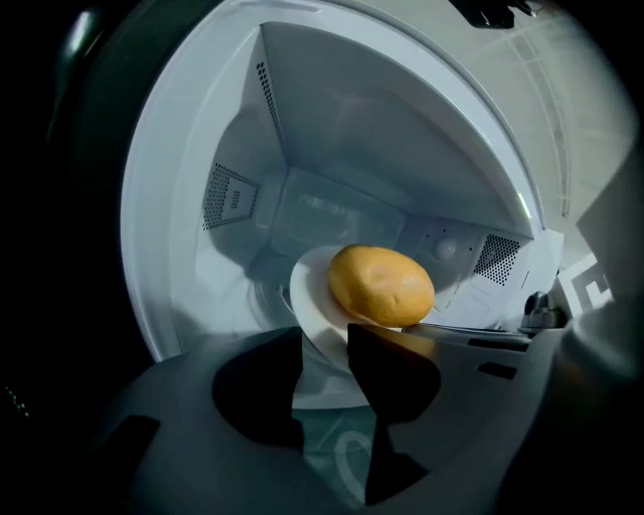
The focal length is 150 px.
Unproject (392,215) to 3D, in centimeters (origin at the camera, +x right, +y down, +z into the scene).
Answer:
(14.5, -7.6, 29.1)

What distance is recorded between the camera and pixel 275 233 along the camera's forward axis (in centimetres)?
26.8

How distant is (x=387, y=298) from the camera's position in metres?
0.097

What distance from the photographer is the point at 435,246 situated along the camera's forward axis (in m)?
0.220

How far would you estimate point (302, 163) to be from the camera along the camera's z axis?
221 mm

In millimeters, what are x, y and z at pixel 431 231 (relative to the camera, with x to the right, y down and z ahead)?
(193, -37, 234)

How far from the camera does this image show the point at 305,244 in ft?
0.919

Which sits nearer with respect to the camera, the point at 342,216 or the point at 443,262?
the point at 443,262

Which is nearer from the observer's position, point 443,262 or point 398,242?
point 443,262

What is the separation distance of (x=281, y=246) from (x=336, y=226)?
0.360 ft

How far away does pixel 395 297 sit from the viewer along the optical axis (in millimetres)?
97

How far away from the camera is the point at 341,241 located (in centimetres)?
29.2

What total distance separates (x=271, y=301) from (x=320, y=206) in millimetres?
194

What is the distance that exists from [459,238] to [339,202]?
0.208m

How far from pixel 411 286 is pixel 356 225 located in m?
0.202

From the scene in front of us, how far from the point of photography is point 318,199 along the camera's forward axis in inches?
10.43

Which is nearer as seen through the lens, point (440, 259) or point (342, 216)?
point (440, 259)

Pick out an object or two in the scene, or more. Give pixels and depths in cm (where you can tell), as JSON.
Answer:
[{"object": "white plate", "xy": [310, 303]}, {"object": "food", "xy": [382, 285], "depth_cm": 9.9}, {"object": "microwave", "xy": [332, 132]}]
